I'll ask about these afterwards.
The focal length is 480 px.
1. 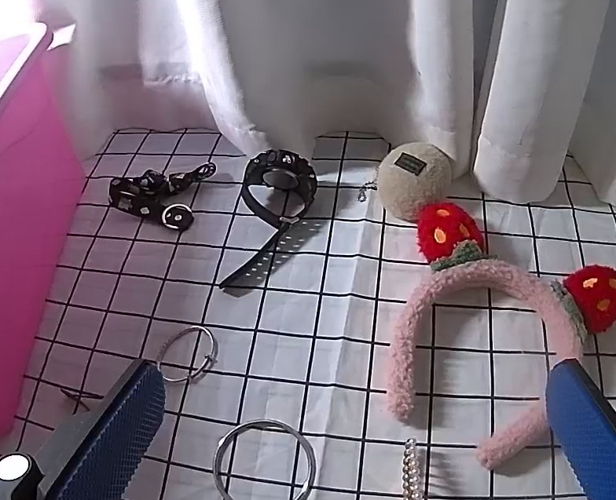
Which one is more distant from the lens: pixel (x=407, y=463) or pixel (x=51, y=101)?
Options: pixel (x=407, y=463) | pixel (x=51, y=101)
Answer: pixel (x=51, y=101)
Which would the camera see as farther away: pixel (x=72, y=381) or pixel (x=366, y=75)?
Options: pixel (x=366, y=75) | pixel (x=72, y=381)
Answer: pixel (x=366, y=75)
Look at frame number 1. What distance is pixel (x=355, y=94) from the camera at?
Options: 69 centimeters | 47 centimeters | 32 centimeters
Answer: 47 centimeters
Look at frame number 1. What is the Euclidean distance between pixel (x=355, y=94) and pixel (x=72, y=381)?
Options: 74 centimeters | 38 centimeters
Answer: 38 centimeters
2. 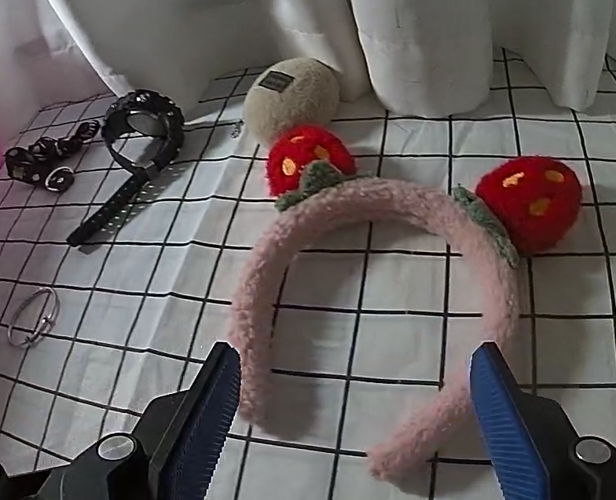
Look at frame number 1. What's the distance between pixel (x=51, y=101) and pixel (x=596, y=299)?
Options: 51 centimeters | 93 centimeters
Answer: 51 centimeters
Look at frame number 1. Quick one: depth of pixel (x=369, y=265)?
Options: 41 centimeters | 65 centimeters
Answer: 41 centimeters
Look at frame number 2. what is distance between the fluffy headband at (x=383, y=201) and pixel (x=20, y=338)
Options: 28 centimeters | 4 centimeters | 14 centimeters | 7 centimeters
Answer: 28 centimeters
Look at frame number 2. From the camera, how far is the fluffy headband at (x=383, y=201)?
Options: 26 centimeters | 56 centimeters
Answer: 26 centimeters
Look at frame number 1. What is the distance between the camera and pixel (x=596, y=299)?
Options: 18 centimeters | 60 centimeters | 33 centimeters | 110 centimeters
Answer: 33 centimeters
